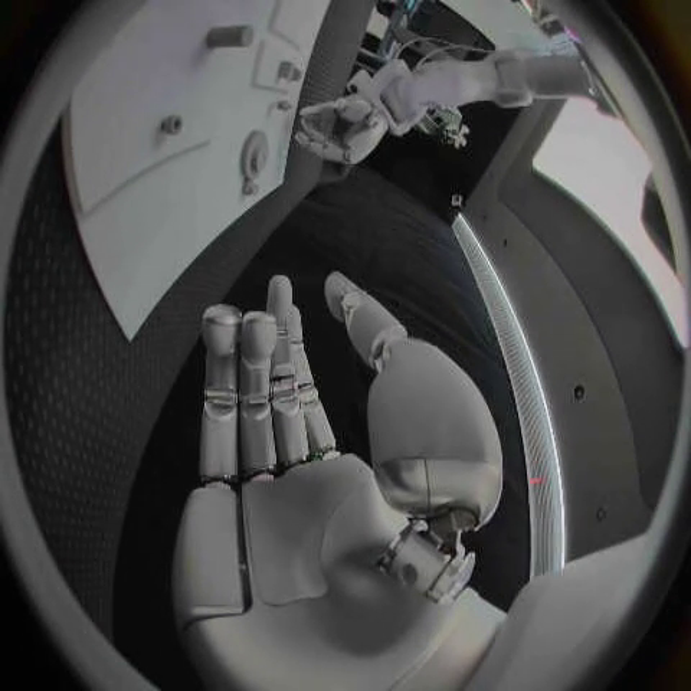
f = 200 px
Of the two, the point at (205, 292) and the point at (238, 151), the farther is the point at (205, 292).
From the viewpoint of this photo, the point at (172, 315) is 7.4 inches away.
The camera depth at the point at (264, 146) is 8.3 inches.
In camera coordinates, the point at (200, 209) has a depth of 6.6 inches.
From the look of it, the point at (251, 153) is 7.8 inches from the camera.
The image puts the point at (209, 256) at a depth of 9.0 inches.
